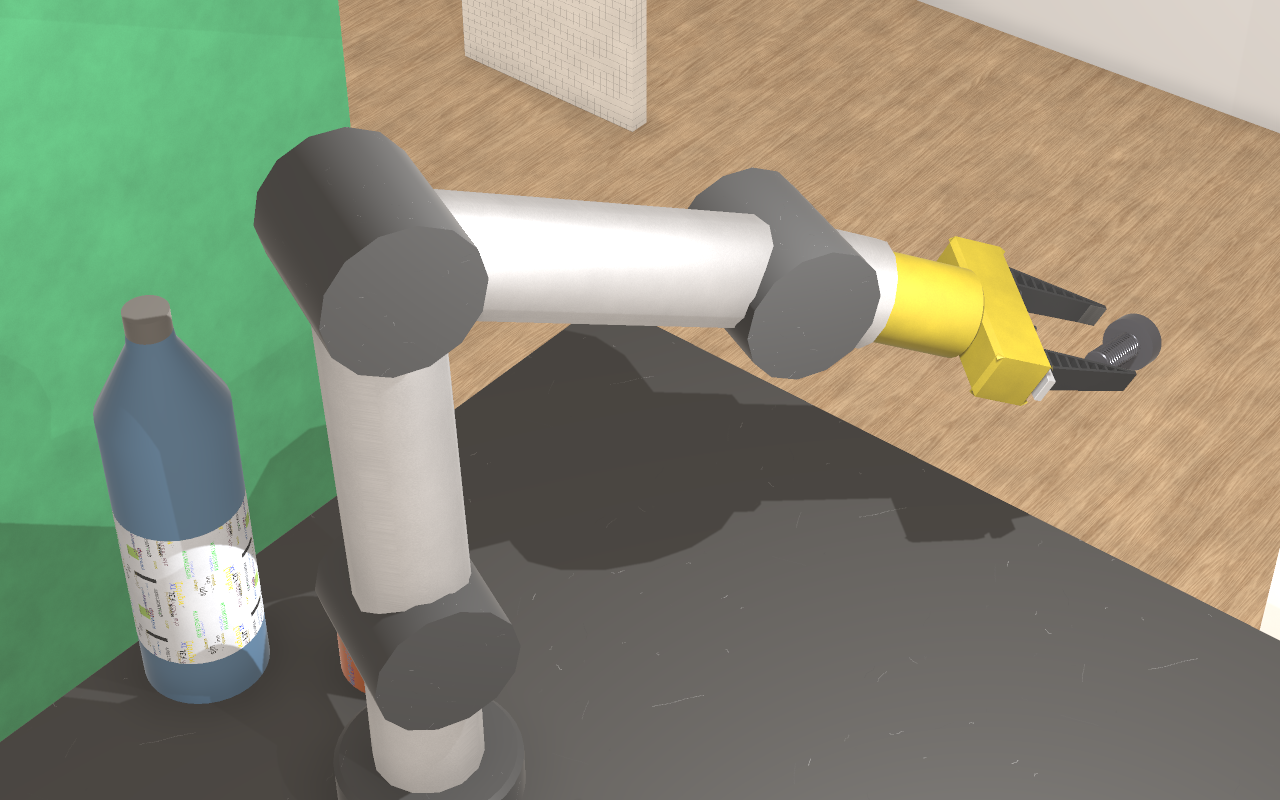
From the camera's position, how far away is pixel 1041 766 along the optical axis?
153.9cm

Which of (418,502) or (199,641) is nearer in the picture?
(418,502)

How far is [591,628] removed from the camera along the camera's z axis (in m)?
1.638

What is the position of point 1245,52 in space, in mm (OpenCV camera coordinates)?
(915, -525, 3456)

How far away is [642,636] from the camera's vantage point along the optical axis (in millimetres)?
1632

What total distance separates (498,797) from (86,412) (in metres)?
0.654

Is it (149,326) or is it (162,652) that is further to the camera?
(162,652)

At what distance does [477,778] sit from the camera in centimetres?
148.6

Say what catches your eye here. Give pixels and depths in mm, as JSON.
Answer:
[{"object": "bolt", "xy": [1128, 343], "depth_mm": 1579}]

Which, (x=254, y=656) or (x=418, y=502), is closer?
(x=418, y=502)

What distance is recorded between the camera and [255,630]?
1.576m

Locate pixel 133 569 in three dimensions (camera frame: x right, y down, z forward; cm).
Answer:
(-33.6, 11.2, 151.6)

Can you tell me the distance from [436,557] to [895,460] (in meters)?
0.535

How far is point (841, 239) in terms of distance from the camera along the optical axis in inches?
56.32

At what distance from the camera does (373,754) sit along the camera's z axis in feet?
4.905

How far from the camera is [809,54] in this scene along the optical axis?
366.9 cm

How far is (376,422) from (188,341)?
78.8 centimetres

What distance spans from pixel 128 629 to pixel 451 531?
0.858 meters
